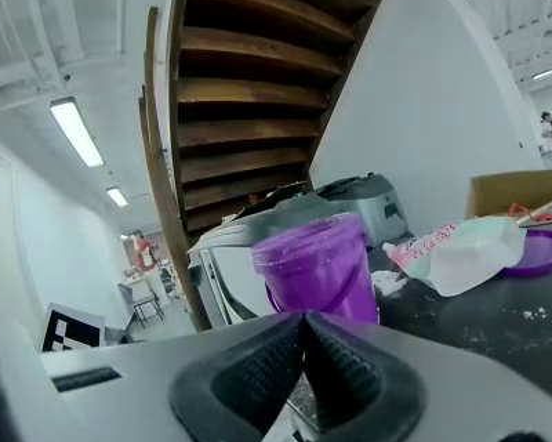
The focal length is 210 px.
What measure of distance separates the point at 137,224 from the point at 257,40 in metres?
3.93

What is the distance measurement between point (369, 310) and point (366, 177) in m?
1.06

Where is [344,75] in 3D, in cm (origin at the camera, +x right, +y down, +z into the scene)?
(49.1, -112.2, 132.7)

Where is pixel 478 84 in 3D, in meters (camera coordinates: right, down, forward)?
(1.119, -0.782, 0.704)

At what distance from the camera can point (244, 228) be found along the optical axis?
0.66m

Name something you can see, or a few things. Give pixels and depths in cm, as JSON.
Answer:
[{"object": "bucket", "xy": [316, 263], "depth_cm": 22.6}]

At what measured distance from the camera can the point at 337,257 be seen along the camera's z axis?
0.747ft

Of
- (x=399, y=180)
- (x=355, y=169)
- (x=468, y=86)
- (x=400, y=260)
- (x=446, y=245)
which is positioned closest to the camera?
(x=446, y=245)

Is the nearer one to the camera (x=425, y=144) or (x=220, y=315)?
(x=220, y=315)

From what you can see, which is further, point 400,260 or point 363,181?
point 363,181

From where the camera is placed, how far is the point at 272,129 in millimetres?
1504

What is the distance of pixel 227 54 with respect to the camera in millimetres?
916

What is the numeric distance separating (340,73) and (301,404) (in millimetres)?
1789

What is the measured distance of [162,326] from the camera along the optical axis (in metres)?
2.99

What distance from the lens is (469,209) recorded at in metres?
0.62

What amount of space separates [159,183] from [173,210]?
240 millimetres

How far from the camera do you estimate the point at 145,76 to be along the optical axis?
1.11m

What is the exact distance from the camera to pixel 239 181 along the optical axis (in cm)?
183.4
